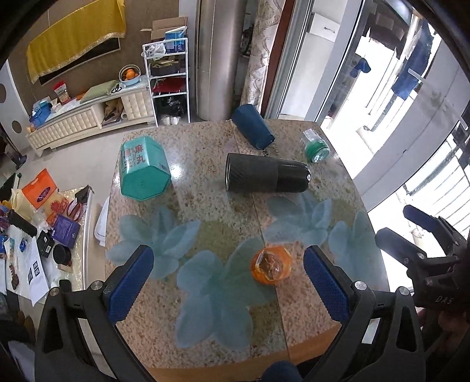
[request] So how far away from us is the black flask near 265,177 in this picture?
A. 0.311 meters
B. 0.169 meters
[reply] A
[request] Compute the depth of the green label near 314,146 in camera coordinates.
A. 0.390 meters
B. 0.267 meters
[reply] A
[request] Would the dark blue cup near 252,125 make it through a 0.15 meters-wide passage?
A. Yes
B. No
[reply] A
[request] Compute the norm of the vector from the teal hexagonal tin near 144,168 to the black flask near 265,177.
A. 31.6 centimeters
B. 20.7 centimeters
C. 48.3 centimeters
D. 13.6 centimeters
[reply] B
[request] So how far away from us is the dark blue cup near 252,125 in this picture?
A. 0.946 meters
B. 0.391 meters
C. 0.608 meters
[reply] B
